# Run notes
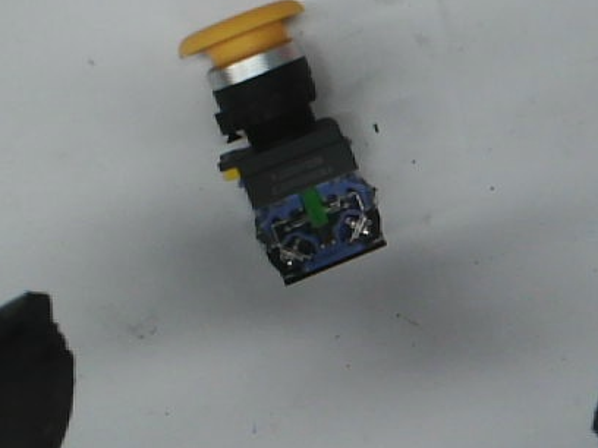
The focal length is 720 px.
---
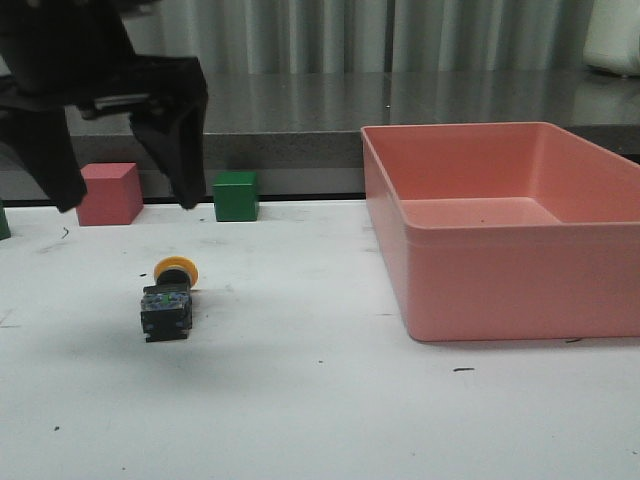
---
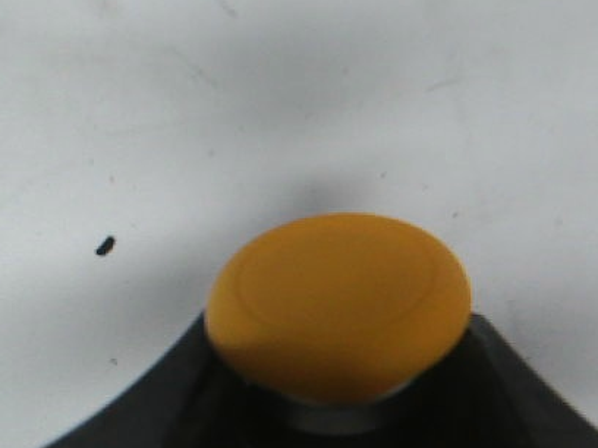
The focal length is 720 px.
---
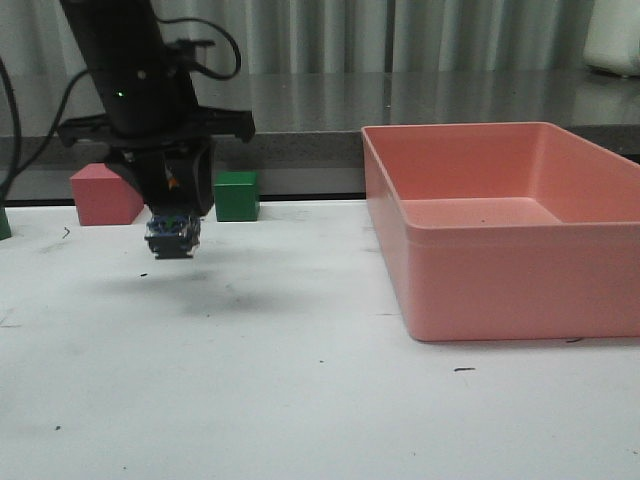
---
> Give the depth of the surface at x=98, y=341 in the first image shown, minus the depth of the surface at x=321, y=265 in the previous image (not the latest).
0.120 metres
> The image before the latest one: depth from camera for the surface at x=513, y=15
0.180 metres
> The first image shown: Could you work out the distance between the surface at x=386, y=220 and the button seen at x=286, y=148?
0.048 metres
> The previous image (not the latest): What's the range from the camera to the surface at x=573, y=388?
0.198 metres
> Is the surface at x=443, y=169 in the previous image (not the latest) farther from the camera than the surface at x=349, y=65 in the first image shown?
no
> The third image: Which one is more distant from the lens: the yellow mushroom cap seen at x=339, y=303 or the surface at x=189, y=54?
the surface at x=189, y=54
